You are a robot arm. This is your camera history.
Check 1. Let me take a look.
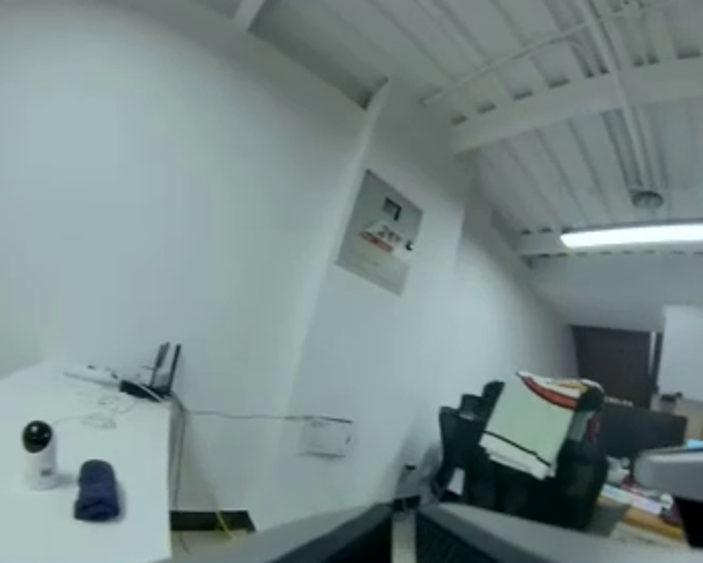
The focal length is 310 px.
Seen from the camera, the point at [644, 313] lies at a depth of 2.47 meters.
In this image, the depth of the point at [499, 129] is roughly 1.68 meters.
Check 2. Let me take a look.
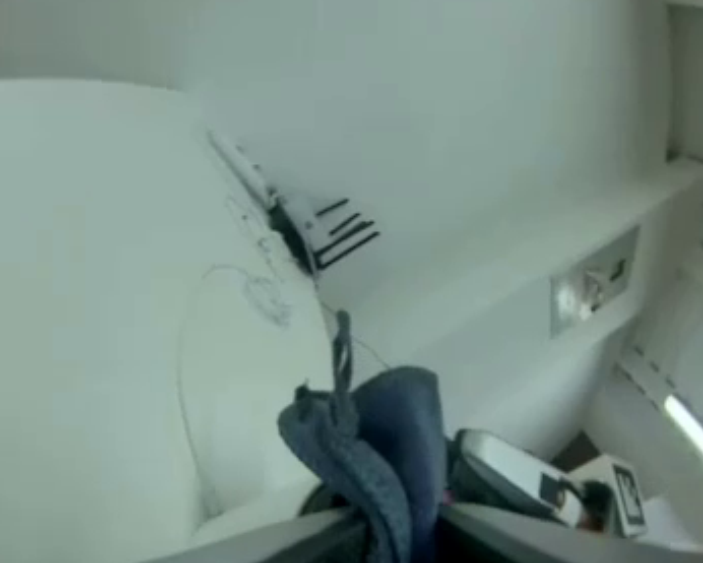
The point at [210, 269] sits 0.36 meters from the camera.
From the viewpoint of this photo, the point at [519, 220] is 1.16 meters away.
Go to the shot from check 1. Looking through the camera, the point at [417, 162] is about 1.83 meters away.
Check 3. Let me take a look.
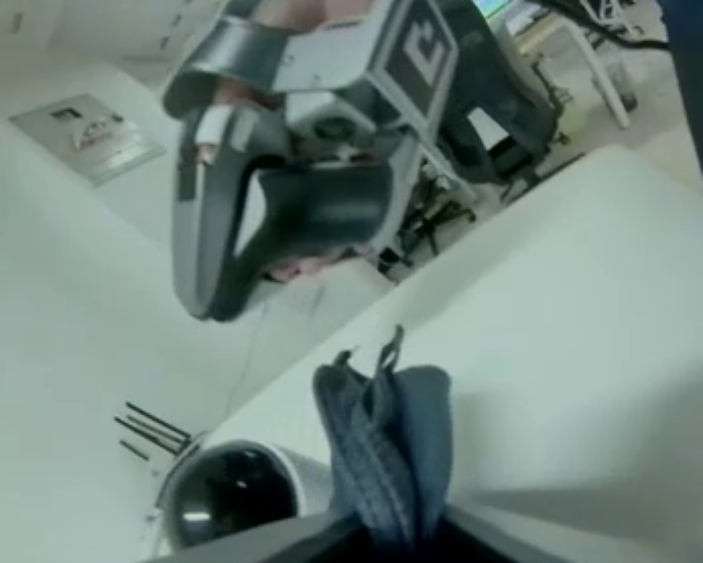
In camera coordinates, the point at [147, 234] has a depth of 1.01 meters.
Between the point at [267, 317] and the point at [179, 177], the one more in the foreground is the point at [179, 177].
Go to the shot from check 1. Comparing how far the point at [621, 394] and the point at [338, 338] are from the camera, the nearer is the point at [338, 338].
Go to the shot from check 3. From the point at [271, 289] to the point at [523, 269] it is 0.15 meters.
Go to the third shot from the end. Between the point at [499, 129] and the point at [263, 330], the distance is 1.75 meters.
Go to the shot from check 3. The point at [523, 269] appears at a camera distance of 0.17 meters.
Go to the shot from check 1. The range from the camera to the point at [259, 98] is 1.52 meters.
